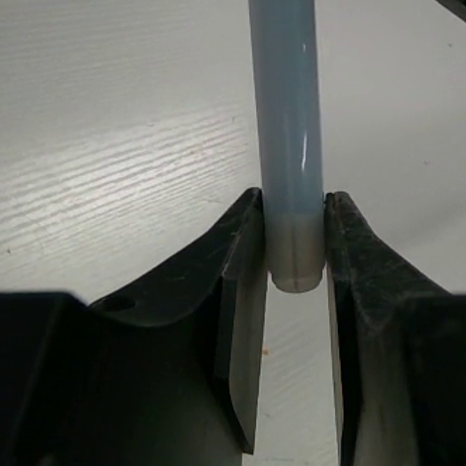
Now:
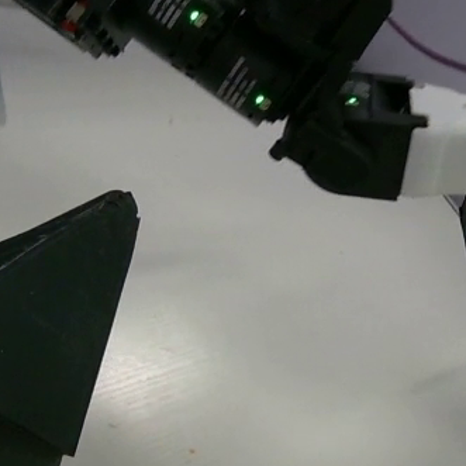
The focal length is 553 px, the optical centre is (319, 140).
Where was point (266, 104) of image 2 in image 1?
moved
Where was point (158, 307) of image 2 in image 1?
[196, 138]
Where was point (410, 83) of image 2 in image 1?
moved
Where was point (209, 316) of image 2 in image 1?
hidden
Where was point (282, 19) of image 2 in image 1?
out of view
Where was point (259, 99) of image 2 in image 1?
moved
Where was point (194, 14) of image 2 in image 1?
out of view
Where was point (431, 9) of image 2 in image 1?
out of view
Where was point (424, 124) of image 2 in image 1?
out of view
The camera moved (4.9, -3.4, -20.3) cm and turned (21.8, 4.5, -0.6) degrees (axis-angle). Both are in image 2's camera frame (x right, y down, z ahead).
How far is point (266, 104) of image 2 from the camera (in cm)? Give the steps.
Same point in image 1: it moved, so can't triangulate
Depth ≈ 32.1 cm
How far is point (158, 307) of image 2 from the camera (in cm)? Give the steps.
Same point in image 1: (196, 138)
Lens distortion: small
Corrected for the turn = (196, 138) rotated by (-21.8, -4.5, 0.6) degrees = (137, 360)
Shift in y = 360 − 307 = 53 px
Pixels from centre = 360 − 140 = 220 px
Depth = (focal length × move down − pixels from centre × move ahead) ÷ shift = (553 × (-3.4) − 220 × (-20.3)) ÷ 53 = (-1880.2 − (-4466)) ÷ 53 = 2585.8 ÷ 53 = 48.8 cm
